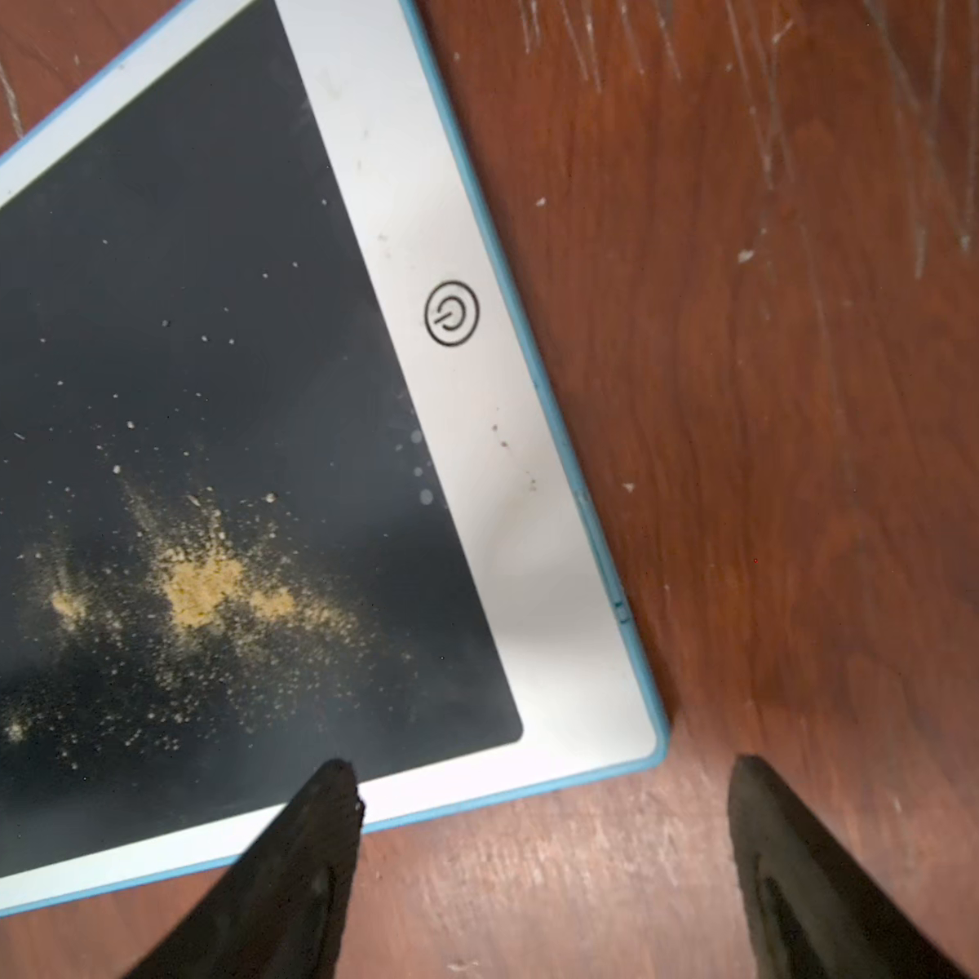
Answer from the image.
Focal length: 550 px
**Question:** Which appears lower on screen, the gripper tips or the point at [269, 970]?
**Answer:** the point at [269, 970]

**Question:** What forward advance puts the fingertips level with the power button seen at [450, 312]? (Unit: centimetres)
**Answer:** about 6.0 centimetres

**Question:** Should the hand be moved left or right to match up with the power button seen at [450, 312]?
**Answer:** left

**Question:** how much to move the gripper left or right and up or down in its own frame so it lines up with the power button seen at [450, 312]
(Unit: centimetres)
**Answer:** left 2.3 centimetres; up 6.5 centimetres

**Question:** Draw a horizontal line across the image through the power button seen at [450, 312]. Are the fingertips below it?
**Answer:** yes

